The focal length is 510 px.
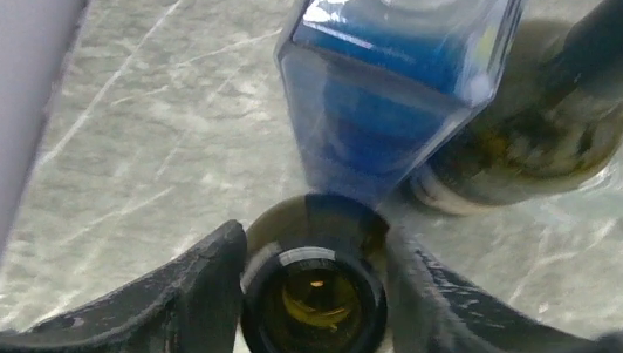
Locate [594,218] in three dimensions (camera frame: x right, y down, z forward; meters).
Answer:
(0.220, 0.033, 0.381)

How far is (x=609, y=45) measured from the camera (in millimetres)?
135

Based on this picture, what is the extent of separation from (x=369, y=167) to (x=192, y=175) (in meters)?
0.213

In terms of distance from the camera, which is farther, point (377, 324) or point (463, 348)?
point (377, 324)

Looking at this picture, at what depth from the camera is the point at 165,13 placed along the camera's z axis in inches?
16.33

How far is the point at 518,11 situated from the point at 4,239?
403 millimetres

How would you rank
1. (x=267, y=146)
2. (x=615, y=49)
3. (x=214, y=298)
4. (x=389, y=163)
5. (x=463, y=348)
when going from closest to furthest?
1. (x=463, y=348)
2. (x=214, y=298)
3. (x=615, y=49)
4. (x=389, y=163)
5. (x=267, y=146)

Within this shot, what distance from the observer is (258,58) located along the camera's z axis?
407mm

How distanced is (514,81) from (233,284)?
0.422 feet

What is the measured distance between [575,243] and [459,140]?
0.744ft

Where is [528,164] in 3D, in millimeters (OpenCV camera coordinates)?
(89, -5, 202)

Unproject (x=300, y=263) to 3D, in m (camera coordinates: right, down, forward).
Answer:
(-0.003, 0.023, 0.135)

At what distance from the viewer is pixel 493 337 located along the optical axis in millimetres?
68

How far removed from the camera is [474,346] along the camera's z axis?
0.059 meters

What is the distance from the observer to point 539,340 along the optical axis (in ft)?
0.125

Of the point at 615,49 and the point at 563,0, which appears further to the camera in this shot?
the point at 563,0

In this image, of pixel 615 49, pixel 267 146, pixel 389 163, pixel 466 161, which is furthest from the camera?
pixel 267 146

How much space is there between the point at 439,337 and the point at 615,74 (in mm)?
112

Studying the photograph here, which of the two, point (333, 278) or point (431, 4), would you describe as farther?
point (333, 278)

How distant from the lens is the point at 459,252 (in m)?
0.380

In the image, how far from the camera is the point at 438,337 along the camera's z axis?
72mm

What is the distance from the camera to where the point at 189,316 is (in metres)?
0.089

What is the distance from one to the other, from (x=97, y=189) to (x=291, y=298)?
301mm
